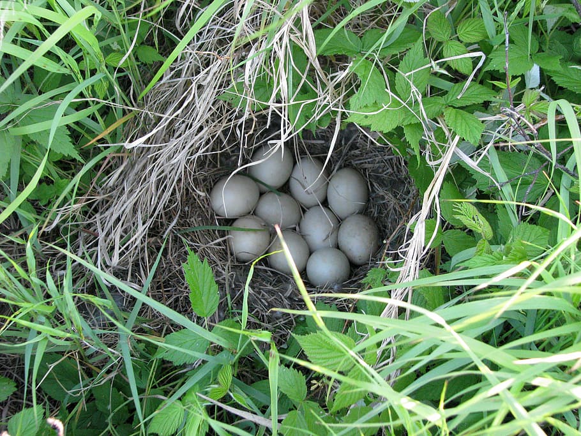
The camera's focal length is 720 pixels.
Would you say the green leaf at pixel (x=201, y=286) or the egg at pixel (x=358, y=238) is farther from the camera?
egg
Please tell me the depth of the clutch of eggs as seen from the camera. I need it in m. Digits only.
0.785
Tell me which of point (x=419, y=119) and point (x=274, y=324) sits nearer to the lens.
point (x=419, y=119)
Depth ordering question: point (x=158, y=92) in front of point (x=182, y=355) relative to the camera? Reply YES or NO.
NO
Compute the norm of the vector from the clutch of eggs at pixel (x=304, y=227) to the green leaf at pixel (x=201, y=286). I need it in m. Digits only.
0.215
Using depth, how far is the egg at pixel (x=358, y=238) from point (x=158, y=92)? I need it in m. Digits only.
0.248
